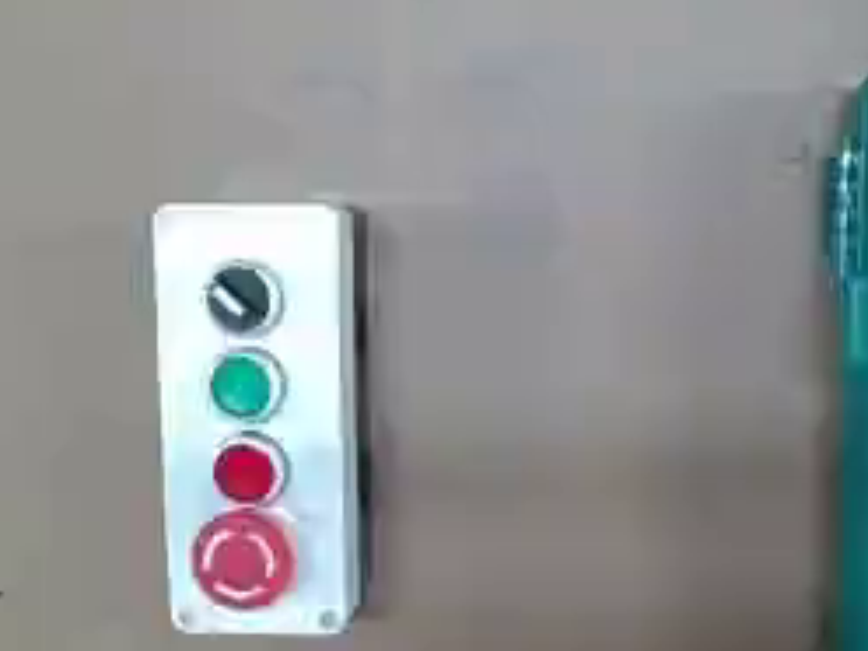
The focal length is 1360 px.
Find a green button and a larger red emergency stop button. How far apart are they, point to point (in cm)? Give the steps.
Green button: pixel (246, 383), depth ≈ 51.5 cm
Larger red emergency stop button: pixel (246, 558), depth ≈ 52.2 cm
Offset across the image ≈ 6.7 cm
Depth offset = 52.2 - 51.5 = 0.7 cm
Straight-line distance = √(offset across the image² + depth offset²) = √(6.7² + 0.7²) = 6.7 cm
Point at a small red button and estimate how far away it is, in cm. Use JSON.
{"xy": [246, 470], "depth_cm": 52.0}
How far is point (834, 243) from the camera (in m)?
0.538
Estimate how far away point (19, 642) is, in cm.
61.9
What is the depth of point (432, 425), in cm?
59.1
